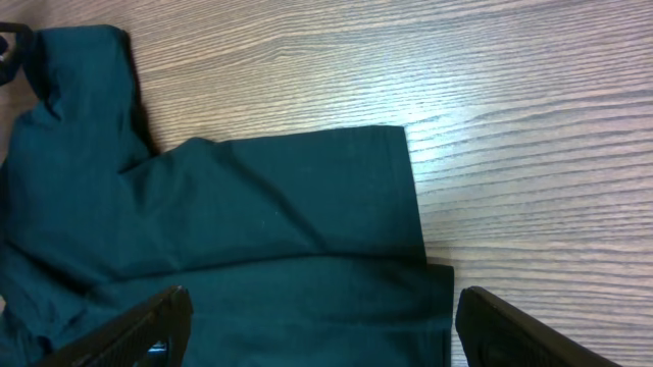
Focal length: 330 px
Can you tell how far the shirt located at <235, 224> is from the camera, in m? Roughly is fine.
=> Roughly 0.35 metres
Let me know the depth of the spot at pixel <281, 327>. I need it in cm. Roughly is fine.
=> Roughly 33 centimetres
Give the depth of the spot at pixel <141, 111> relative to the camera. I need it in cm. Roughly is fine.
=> Roughly 39 centimetres
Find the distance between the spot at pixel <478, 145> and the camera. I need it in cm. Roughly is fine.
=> Roughly 30 centimetres
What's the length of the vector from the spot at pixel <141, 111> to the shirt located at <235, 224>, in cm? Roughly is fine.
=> Roughly 18 centimetres
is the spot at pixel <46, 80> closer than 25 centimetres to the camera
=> No
